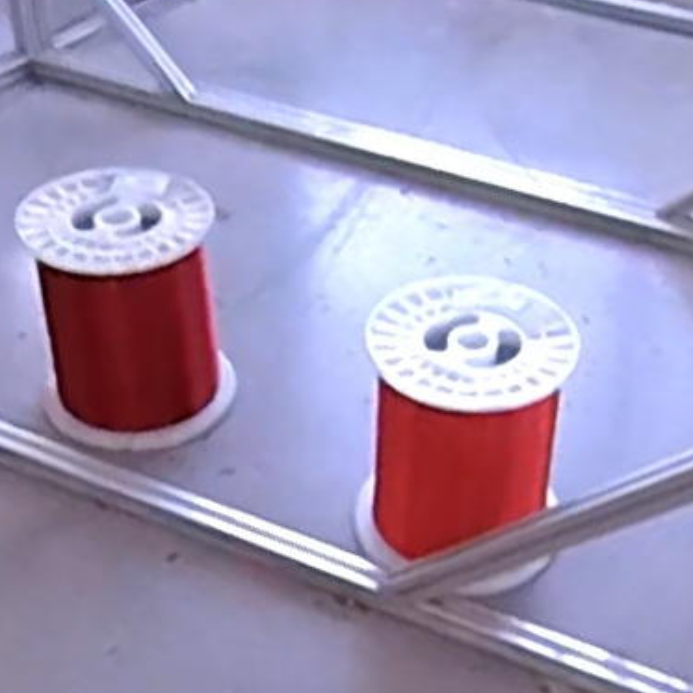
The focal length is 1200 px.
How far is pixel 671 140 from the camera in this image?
6.329ft

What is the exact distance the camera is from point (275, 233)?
1.705 m

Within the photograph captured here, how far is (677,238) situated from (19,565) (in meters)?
0.983

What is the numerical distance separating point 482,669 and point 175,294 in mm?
494

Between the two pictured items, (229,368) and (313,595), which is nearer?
(313,595)

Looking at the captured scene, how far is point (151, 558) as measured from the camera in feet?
3.914

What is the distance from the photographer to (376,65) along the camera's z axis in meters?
2.109

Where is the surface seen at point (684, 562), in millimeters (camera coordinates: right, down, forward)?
(338, 215, 1160)

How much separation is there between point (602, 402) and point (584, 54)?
0.962 m

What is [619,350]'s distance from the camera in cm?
151.2

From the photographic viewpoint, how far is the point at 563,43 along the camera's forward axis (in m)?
2.236

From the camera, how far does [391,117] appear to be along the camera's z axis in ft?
6.444

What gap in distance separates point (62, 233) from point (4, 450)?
0.248m

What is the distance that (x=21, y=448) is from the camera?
132.0cm

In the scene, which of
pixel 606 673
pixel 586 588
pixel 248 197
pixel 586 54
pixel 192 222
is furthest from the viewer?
pixel 586 54

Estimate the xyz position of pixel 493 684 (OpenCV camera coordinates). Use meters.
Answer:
(0.133, 0.309, 1.066)

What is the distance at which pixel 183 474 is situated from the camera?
51.52 inches

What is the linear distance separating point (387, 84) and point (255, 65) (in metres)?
0.242

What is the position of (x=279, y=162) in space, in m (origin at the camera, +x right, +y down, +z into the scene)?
(-0.098, -0.276, 1.861)

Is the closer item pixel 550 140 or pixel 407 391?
pixel 407 391

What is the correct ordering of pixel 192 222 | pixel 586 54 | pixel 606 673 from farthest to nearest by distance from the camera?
pixel 586 54 > pixel 192 222 > pixel 606 673

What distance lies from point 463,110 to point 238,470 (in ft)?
2.966

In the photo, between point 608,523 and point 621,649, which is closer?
point 608,523
